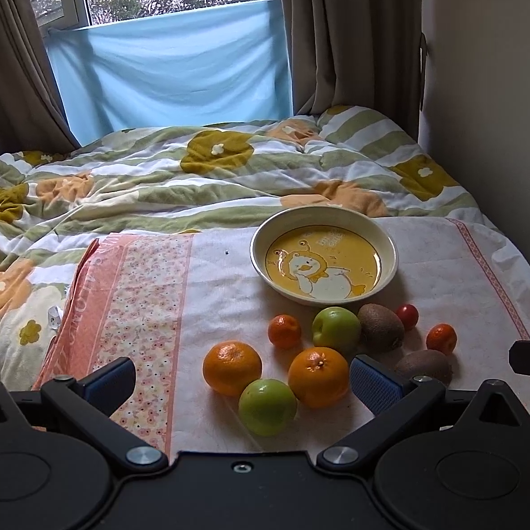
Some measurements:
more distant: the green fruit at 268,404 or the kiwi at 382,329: the kiwi
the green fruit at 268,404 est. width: 2.1 in
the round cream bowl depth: 19.9 in
